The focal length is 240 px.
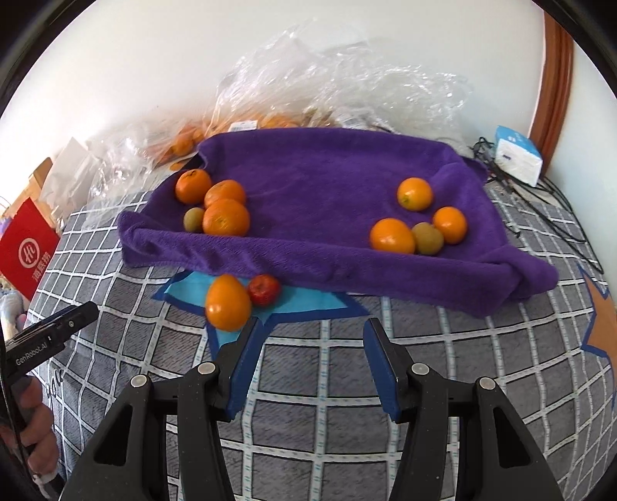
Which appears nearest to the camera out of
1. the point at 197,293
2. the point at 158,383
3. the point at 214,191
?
the point at 158,383

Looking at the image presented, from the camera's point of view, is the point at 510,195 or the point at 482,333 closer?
the point at 482,333

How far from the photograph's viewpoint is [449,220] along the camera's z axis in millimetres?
172

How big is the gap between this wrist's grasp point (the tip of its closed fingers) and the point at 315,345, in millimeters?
24

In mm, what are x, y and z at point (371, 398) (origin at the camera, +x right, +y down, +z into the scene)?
(34, 81, 122)

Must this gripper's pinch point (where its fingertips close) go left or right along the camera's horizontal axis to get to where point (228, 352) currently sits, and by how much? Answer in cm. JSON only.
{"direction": "left", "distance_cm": 3.4}

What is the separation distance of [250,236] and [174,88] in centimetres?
43.0

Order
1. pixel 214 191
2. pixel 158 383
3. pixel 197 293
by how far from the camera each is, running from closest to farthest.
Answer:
pixel 158 383 < pixel 197 293 < pixel 214 191

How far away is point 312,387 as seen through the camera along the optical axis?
12.9cm

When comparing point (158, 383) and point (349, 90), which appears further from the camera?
point (349, 90)

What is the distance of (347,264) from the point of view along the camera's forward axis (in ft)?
0.488

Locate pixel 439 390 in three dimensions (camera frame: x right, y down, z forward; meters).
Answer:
(0.041, 0.042, 0.062)

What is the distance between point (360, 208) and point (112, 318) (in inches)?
10.06

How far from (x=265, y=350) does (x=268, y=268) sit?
0.183 feet

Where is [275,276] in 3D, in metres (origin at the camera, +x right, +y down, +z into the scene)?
(-0.027, 0.010, 0.168)

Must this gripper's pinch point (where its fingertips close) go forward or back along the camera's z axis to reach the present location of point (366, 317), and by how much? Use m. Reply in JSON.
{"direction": "forward", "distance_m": 0.028}

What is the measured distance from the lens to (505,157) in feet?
0.872

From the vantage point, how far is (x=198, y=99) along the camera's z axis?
357 mm

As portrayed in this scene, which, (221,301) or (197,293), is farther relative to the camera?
(197,293)

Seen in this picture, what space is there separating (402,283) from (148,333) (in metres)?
0.194

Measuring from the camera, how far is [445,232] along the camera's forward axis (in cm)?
17.3

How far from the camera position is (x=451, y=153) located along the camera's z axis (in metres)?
0.234

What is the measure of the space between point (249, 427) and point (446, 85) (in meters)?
0.435

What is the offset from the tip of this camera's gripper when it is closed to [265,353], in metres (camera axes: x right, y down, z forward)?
(-0.032, 0.023, 0.015)

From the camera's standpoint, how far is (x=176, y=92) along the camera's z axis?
33.7cm

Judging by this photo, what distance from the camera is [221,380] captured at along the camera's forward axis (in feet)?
0.229

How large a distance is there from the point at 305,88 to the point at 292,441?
0.442 meters
